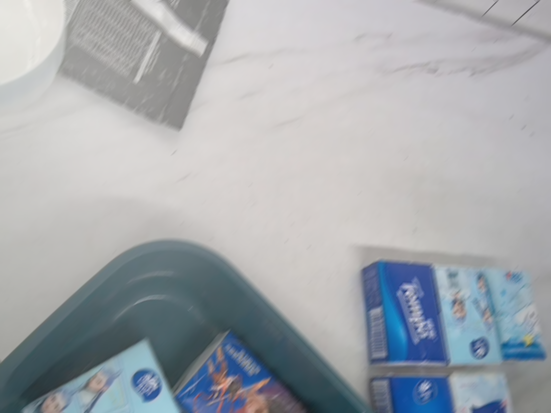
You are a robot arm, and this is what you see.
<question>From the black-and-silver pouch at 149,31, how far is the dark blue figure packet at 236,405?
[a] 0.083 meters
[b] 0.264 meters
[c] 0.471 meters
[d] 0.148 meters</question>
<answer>b</answer>
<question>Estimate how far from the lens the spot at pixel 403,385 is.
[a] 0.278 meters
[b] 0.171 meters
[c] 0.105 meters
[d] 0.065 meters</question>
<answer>a</answer>
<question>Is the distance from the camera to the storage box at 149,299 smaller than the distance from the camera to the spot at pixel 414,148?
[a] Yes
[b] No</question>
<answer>a</answer>
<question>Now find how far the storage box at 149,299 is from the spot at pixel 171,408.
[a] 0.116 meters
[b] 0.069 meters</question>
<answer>b</answer>
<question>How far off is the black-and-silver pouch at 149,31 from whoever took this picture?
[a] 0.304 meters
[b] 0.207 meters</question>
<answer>a</answer>
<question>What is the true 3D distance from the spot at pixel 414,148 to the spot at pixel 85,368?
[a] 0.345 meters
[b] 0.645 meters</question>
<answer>a</answer>
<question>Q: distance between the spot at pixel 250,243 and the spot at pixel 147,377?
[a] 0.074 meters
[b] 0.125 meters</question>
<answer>b</answer>
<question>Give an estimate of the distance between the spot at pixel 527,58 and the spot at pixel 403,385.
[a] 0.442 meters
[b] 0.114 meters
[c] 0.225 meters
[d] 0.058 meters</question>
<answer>a</answer>
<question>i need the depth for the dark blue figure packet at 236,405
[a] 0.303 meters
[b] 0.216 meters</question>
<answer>b</answer>
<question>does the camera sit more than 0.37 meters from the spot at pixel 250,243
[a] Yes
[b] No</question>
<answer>b</answer>
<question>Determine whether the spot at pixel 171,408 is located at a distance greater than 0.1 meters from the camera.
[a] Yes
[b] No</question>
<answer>a</answer>
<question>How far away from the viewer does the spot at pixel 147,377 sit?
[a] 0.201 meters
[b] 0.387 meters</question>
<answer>a</answer>
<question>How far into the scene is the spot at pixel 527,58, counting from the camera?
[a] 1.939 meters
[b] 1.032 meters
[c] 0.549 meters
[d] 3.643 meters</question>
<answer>c</answer>
